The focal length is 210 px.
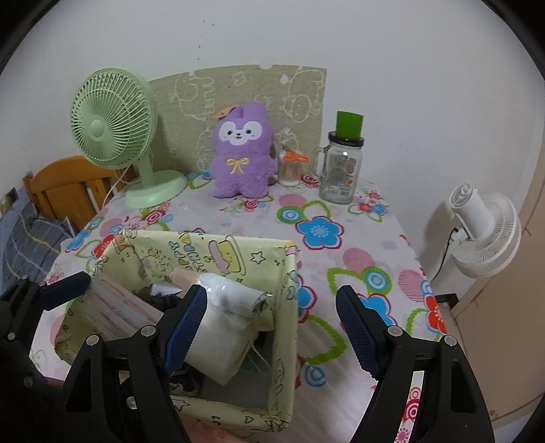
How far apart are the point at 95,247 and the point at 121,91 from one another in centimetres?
29.2

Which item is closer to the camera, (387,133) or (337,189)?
(337,189)

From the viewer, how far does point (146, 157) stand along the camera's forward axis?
0.400 meters

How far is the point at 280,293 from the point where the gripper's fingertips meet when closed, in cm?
3.7

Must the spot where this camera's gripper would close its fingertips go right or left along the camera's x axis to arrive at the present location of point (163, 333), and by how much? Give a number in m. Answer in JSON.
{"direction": "left", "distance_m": 0.044}

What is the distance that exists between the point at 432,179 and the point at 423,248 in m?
0.300

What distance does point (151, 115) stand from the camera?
0.918 feet

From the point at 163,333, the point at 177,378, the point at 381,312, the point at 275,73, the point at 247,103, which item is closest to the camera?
the point at 163,333

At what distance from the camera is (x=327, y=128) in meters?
0.451

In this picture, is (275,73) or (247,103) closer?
(275,73)

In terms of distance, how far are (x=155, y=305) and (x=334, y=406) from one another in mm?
205

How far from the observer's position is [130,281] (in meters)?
0.200

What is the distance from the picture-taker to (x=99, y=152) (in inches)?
11.00

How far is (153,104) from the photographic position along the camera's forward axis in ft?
0.883

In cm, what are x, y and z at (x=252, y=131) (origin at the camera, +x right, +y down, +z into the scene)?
(-3.7, -20.9, 39.2)

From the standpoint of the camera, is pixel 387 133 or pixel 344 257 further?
pixel 387 133

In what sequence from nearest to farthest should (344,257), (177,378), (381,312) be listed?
(177,378) → (381,312) → (344,257)

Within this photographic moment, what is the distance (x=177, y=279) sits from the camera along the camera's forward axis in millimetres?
178

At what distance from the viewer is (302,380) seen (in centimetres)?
17.0

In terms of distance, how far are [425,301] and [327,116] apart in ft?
1.425

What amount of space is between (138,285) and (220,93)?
0.443 metres

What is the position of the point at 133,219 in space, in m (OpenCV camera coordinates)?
(-0.287, -0.029, 0.372)

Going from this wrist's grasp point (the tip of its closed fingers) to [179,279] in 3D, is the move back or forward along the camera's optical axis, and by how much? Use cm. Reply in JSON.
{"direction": "forward", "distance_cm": 4.8}

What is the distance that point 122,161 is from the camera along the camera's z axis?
1.050 feet

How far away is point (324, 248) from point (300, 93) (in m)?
0.354

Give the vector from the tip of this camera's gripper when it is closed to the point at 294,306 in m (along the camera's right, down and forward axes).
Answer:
(0.015, 0.013, 0.007)

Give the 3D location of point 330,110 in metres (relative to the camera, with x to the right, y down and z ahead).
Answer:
(0.141, -0.289, 0.421)
